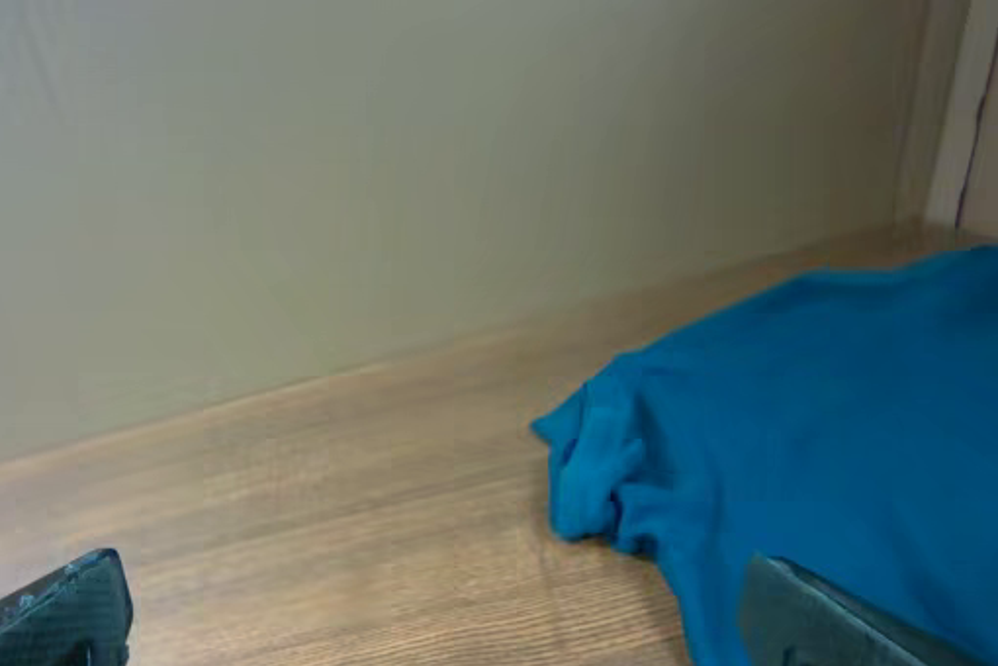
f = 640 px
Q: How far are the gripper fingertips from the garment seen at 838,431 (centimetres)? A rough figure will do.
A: I'd put it at 37 cm.
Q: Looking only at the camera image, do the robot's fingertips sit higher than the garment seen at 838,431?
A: No.
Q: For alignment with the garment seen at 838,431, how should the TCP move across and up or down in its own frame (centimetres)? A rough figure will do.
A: Move the gripper 23 cm right and 13 cm down.
